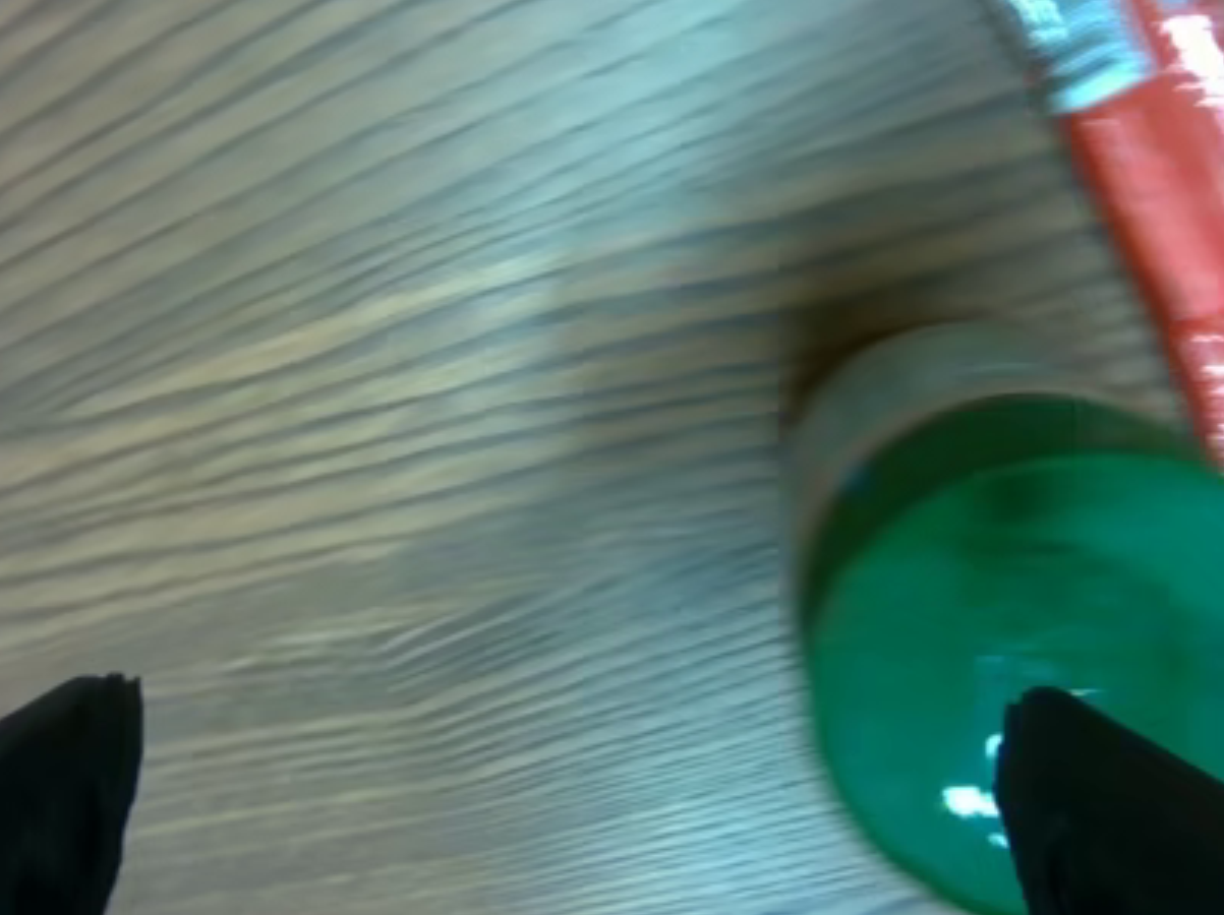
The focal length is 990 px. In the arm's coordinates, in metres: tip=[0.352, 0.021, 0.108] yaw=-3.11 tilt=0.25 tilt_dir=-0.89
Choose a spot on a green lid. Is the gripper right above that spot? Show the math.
Green lid: at (1085, 635)
Going straight down, the gripper lands at: (661, 413)
Gap right in the picture ≈ 0.052 m
Gap up in the picture ≈ 0.004 m
Picture right, in the arm's axes = (cos(yaw), sin(yaw)) = (cos(-3.11), sin(-3.11)) = (-1.000, -0.032)
Picture up, in the arm's axes = (-sin(yaw), cos(yaw)) = (0.032, -1.000)
Move = gap right * picture right + gap up * picture up = 0.052 * (-1.000, -0.032) + 0.004 * (0.032, -1.000) = (-0.052, -0.006) m
Target = tip + move = (0.352, 0.021) + (-0.052, -0.006) = (0.300, 0.015) m
Length of the move = sqrt((-0.052)^2 + (-0.006)^2) = 0.052 m
Lined up (within 0.02 m)? 0.052 >= 0.02, so no
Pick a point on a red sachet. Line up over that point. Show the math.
Red sachet: at (1210, 211)
Going straight down, the gripper lands at: (661, 413)
Gap right in the picture ≈ 0.094 m
Gap up in the picture ≈ 0.044 m
Picture right, in the arm's axes = (cos(yaw), sin(yaw)) = (cos(-3.11), sin(-3.11)) = (-1.000, -0.032)
Picture up, in the arm's axes = (-sin(yaw), cos(yaw)) = (0.032, -1.000)
Move = gap right * picture right + gap up * picture up = 0.094 * (-1.000, -0.032) + 0.044 * (0.032, -1.000) = (-0.093, -0.047) m
Target = tip + move = (0.352, 0.021) + (-0.093, -0.047) = (0.259, -0.026) m
Length of the move = sqrt((-0.093)^2 + (-0.047)^2) = 0.104 m
Already lined up (within 0.02 m)? 0.104 >= 0.02, so no
